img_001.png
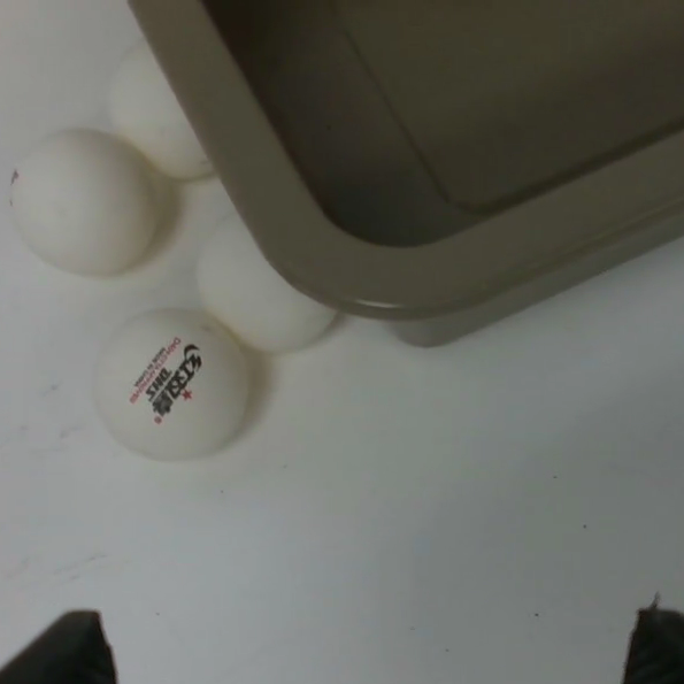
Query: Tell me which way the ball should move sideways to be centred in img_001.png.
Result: Right.
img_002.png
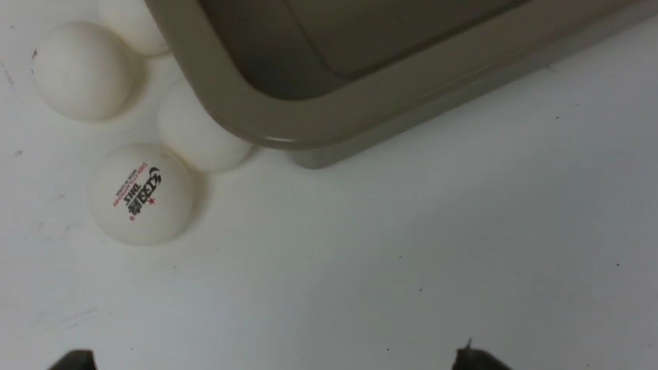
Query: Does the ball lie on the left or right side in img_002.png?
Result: Left.
